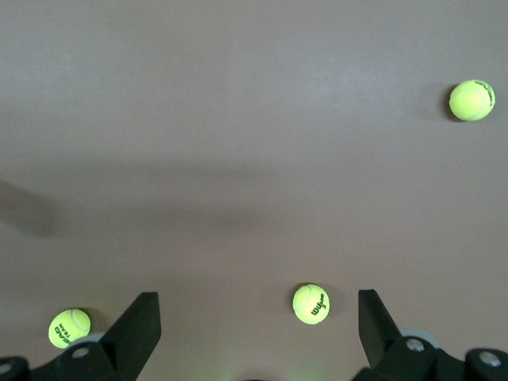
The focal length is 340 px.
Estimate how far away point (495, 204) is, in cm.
62.8
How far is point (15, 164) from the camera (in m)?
0.616
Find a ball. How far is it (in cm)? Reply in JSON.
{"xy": [473, 97], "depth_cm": 54.2}
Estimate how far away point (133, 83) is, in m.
0.592
